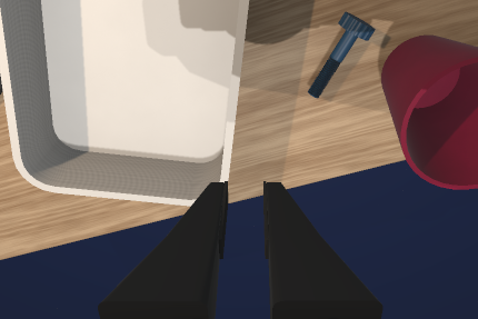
> What's the left-right, up-down, front-back correction to get the jaws on the bolt? (in centimeters) A rough figure will do.
6 right / 1 up / 14 forward
> Would moving the gripper 30 cm in its pointing direction leave it still before the cup? Answer yes or no.
no
> The gripper tips — how far from the bin @ 119,3? (in centimeters) A rough figure will do.
18
> to reach the cup do the jaws go right? Answer yes or no.
yes
> Find: distance between gripper tips and the spot at pixel 304,11. (in centimeters) A rough figure will do.
16
